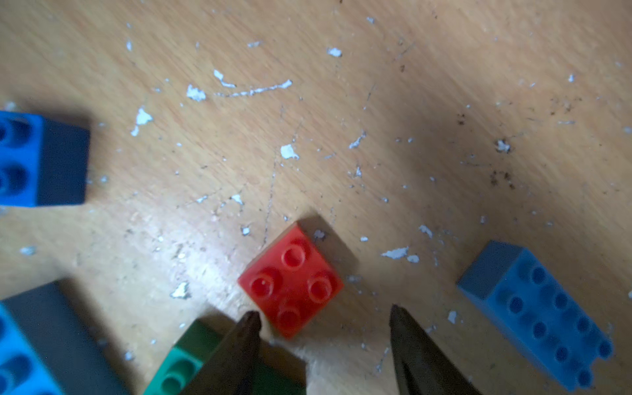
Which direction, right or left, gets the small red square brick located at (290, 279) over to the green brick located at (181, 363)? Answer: left
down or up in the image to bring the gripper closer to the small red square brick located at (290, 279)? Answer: up
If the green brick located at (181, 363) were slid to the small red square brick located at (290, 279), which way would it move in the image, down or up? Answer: up
